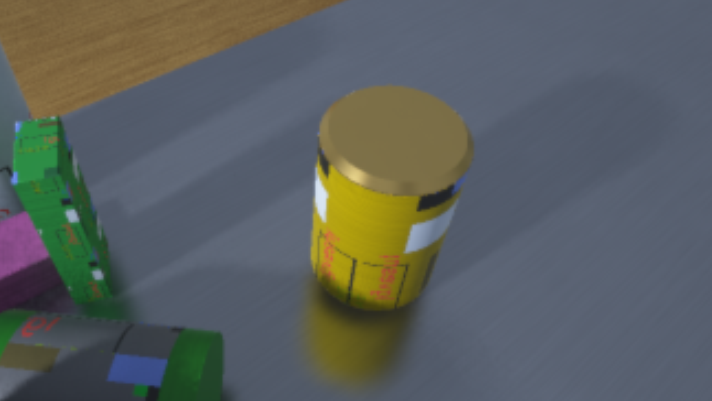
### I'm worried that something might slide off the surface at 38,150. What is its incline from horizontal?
approximately 0°

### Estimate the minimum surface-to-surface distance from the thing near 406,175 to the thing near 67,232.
approximately 11.6cm

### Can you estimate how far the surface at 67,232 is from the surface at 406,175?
approximately 16.5cm

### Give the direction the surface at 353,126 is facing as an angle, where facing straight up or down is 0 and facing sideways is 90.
approximately 0°

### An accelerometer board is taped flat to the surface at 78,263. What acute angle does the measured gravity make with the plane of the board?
approximately 0°

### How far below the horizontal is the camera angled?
approximately 50°

